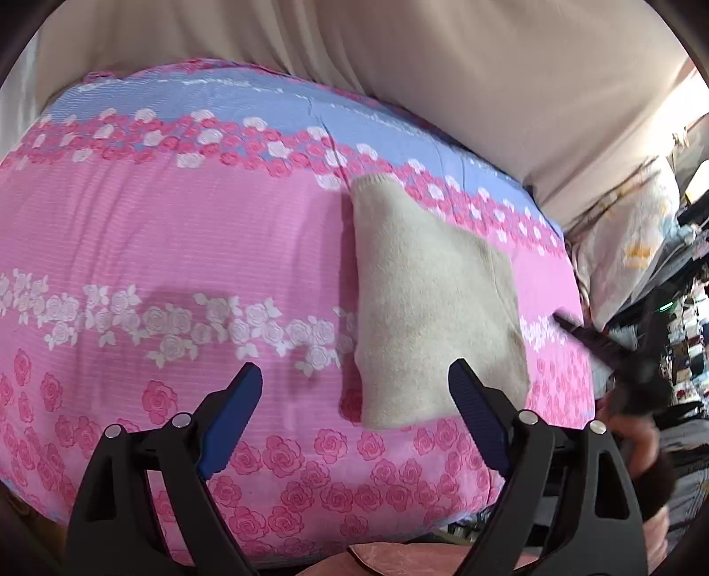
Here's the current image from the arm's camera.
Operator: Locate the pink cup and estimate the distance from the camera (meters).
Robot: Not in this picture
Operator: Point to a pink floral bedspread, then give the depth in meters.
Robot: (177, 248), 0.244 m
